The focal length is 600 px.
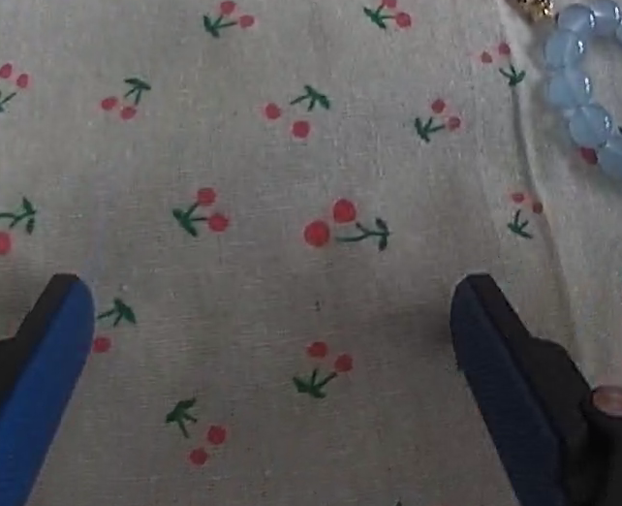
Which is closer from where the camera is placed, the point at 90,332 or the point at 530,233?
the point at 90,332

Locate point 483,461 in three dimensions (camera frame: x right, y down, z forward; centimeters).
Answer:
(3.7, 4.6, 11.9)

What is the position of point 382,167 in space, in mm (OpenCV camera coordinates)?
(16, -19, 134)

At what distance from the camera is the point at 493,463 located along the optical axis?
11.9 centimetres

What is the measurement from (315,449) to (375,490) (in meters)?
0.015

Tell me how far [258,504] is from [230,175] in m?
0.071

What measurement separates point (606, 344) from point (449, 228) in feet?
0.157

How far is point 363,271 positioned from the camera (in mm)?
129

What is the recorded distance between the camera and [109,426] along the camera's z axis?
0.118 meters

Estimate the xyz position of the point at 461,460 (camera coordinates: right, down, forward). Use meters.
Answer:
(0.032, 0.045, 0.119)

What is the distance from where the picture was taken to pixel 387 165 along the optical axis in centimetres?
13.4

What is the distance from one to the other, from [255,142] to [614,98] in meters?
0.100

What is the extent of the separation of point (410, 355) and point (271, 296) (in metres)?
0.032

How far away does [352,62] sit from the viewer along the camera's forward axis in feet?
0.451

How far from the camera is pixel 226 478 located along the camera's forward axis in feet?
0.382

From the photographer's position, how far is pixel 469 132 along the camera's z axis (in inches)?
5.43

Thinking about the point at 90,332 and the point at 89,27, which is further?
the point at 89,27

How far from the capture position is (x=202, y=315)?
12.5 cm

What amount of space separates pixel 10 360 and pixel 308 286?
64 millimetres

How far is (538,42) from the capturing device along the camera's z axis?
14.6cm
